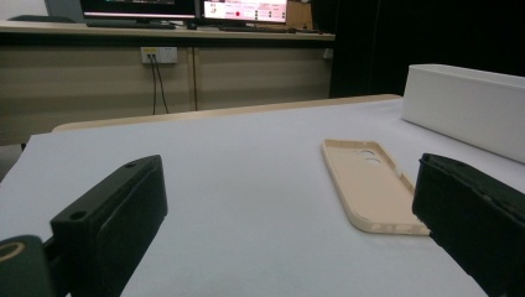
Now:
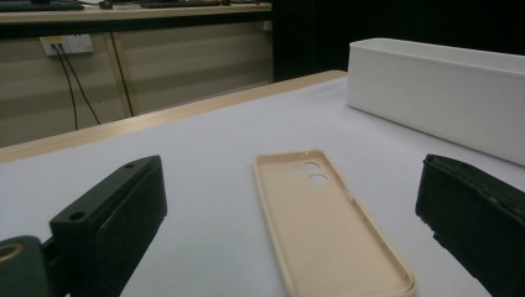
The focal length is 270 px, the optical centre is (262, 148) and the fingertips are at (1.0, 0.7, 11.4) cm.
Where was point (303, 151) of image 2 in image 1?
[362, 141]
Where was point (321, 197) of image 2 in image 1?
[375, 171]
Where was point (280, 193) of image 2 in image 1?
[342, 165]
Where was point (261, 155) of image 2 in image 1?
[328, 139]
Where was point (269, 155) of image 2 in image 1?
[334, 140]
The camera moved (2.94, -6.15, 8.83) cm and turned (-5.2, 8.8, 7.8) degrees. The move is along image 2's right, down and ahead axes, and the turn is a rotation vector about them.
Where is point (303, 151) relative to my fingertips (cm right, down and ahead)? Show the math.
Same point in image 1: (362, 141)
Lens distortion: small
With the camera's turn undone = (362, 141) rotated by (5.2, -8.8, -7.8) degrees = (314, 107)
Disparity in y = 107 − 151 = -44 px
Pixels from centre = 107 − 148 = -41 px
Depth = (focal length × move down − pixels from centre × move ahead) / disparity = (270 × (-6.15) − (-41) × 8.83) / (-44) = (-1660.5 − (-362.03)) / (-44) = -1298.47 / (-44) = 29.5 cm
Right of the camera = (x − centre x) × depth / focal length = (303 − 262) × 29.5 / 270 = 4.5 cm
Down from the camera = (y − centre y) × depth / focal length = (151 − 148) × 29.5 / 270 = 0.3 cm
Offset = (right, down, depth) − fingertips = (4.5, 0.3, 29.5) − (1.0, 0.7, 11.4) = (3.5, -0.4, 18.1) cm
If I closed now, would that point be between the fingertips? no
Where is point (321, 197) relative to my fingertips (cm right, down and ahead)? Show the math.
Same point in image 1: (375, 171)
Lens distortion: small
With the camera's turn undone = (375, 171) rotated by (5.2, -8.8, -7.8) degrees = (329, 134)
Disparity in y = 134 − 197 = -63 px
Pixels from centre = 134 − 148 = -14 px
Depth = (focal length × move down − pixels from centre × move ahead) / disparity = (270 × (-6.15) − (-14) × 8.83) / (-63) = (-1660.5 − (-123.62)) / (-63) = -1536.88 / (-63) = 24.4 cm
Right of the camera = (x − centre x) × depth / focal length = (321 − 262) × 24.4 / 270 = 5.3 cm
Down from the camera = (y − centre y) × depth / focal length = (197 − 148) × 24.4 / 270 = 4.4 cm
Offset = (right, down, depth) − fingertips = (5.3, 4.4, 24.4) − (1.0, 0.7, 11.4) = (4.3, 3.7, 13.0) cm
If I closed now, would that point be between the fingertips? no
